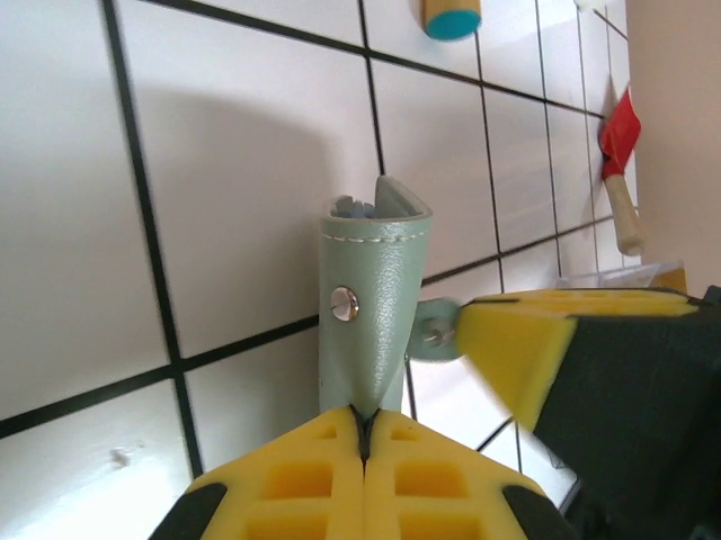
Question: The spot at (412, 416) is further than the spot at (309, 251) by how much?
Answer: 42 millimeters.

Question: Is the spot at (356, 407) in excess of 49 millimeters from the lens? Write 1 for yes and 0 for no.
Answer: 1

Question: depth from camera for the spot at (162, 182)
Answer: 120 millimeters.

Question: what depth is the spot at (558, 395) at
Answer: 115 millimeters.

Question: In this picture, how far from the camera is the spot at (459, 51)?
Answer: 235 millimeters.

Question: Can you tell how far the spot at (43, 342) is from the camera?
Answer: 99 millimeters.

